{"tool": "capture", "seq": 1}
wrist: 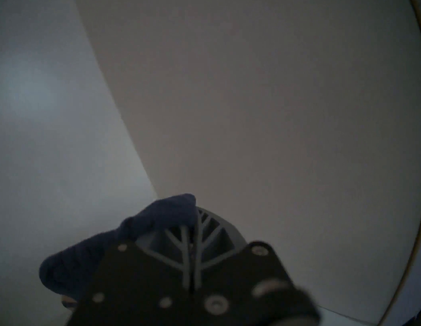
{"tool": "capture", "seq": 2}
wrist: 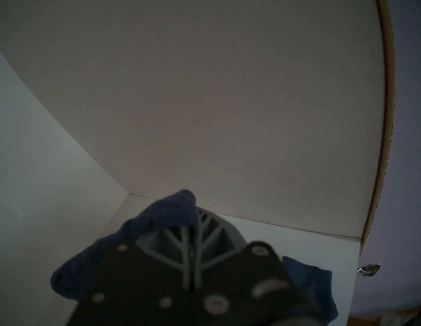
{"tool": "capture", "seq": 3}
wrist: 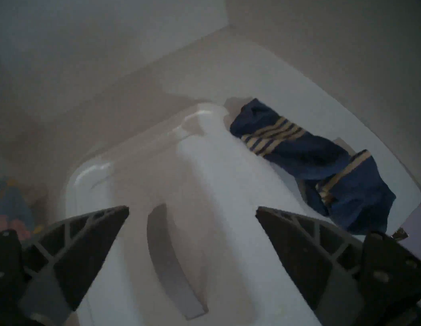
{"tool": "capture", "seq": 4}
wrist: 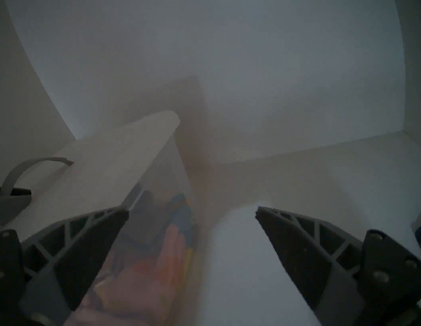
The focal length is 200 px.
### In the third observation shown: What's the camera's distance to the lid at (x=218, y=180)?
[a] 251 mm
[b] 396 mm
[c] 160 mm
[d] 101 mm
a

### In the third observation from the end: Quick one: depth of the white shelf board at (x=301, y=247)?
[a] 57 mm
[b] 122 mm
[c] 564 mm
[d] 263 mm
d

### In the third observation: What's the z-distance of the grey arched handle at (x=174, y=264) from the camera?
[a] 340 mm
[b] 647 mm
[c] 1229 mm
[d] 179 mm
d

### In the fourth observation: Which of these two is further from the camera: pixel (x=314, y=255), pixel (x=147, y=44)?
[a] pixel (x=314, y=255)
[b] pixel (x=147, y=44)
b

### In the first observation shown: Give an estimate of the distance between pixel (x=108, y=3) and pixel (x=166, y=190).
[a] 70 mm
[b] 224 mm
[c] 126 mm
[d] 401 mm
d

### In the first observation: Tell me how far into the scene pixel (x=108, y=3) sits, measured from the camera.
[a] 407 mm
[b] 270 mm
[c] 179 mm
b

